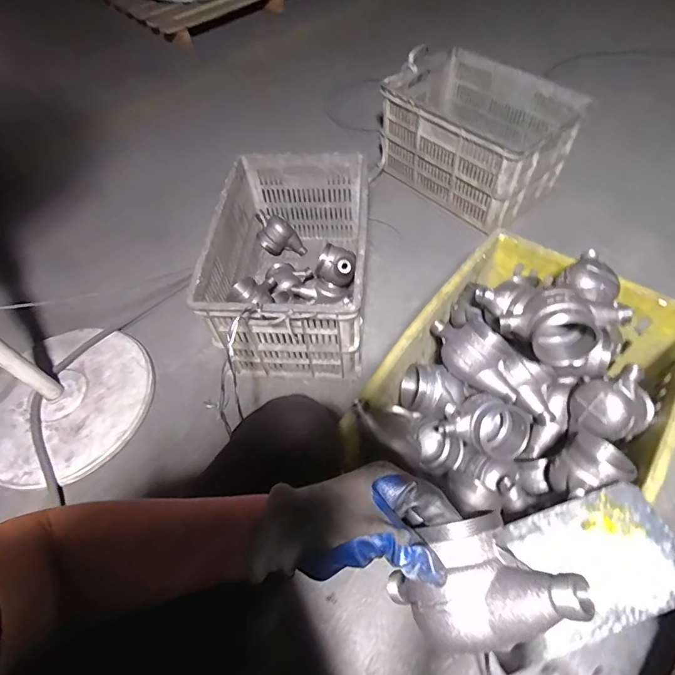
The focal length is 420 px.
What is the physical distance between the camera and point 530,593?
10.40 inches

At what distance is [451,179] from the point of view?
116.8 cm

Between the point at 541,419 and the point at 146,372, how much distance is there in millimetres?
853

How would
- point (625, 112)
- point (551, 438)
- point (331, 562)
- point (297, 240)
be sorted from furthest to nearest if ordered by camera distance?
1. point (625, 112)
2. point (297, 240)
3. point (551, 438)
4. point (331, 562)

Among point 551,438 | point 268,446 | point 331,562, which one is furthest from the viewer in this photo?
point 551,438

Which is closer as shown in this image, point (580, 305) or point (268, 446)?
point (268, 446)

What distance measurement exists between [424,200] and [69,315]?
3.438ft

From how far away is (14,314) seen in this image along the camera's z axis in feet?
3.34

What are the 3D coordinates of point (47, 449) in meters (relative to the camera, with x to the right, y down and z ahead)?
(-0.588, 0.228, 0.862)

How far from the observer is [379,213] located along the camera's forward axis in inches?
50.61

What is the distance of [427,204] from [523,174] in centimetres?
30.7

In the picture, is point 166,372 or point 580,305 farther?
point 166,372

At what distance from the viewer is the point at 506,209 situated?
113.0 cm

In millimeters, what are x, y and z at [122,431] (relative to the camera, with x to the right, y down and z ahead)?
(-448, 195, 885)

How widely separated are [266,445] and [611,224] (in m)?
1.15

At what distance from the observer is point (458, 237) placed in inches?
48.85

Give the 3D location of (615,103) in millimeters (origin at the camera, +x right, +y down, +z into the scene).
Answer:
(987, -829, 1505)

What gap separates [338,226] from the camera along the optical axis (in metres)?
1.18

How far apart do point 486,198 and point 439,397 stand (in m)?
0.70

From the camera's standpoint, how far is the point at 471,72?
1265 mm

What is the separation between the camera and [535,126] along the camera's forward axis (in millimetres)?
1193

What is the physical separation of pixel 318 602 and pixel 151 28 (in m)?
2.19

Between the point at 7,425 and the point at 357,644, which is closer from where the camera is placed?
the point at 357,644
